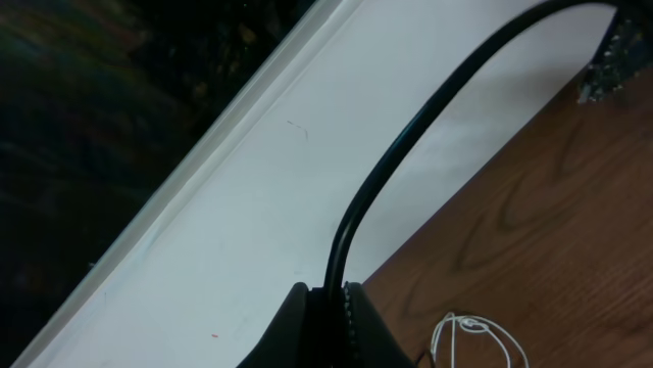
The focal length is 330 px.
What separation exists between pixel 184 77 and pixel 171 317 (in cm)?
207.1

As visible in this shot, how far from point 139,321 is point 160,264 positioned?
0.113 m

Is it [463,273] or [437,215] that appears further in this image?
[437,215]

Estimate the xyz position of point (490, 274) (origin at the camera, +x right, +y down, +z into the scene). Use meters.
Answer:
(0.234, 0.130, 0.478)

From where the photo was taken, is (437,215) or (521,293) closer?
(521,293)

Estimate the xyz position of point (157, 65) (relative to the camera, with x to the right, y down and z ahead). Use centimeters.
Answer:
(-111.7, -77.3, 214.6)

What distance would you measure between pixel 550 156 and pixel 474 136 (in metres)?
0.115

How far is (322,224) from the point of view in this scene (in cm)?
51.6

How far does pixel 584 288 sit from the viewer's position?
0.398m

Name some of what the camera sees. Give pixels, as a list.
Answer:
- black cable (409,143)

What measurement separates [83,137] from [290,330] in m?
1.653

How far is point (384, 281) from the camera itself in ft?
1.949

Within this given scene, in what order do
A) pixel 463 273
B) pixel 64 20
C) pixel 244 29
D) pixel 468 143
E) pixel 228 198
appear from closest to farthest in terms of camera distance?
pixel 228 198, pixel 463 273, pixel 468 143, pixel 64 20, pixel 244 29

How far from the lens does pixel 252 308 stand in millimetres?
555

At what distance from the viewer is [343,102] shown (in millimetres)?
426

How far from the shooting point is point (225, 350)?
58.5 centimetres

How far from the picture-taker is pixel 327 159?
18.14 inches

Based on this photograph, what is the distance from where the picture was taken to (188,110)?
2.240 meters
